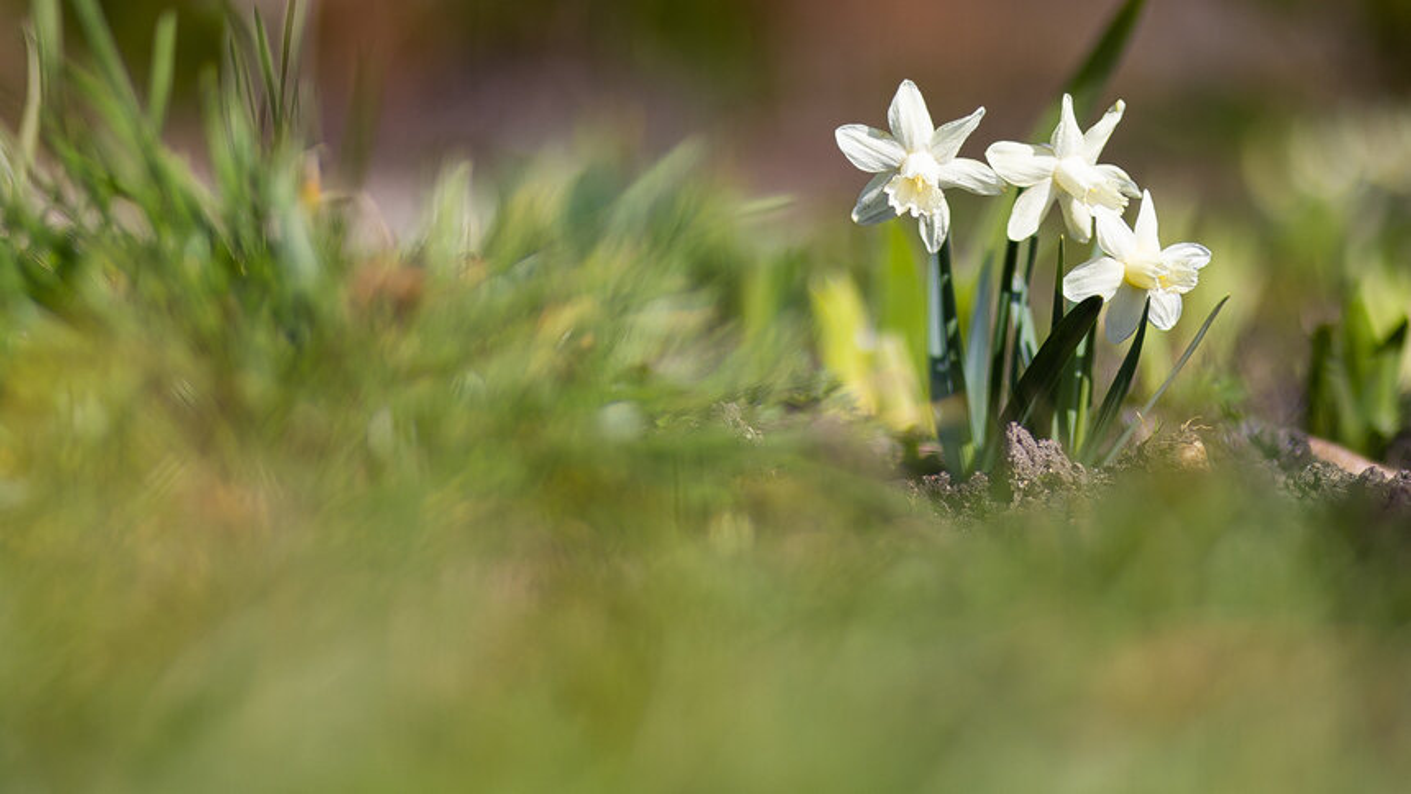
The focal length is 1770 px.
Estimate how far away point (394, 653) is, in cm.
36.9
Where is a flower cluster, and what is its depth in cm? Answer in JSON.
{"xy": [1041, 186], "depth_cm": 44.9}
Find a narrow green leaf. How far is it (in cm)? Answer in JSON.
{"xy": [980, 350], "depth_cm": 51.4}
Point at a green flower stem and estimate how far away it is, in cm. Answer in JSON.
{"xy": [947, 363], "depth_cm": 50.3}
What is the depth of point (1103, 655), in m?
0.378
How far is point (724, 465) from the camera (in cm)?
46.8
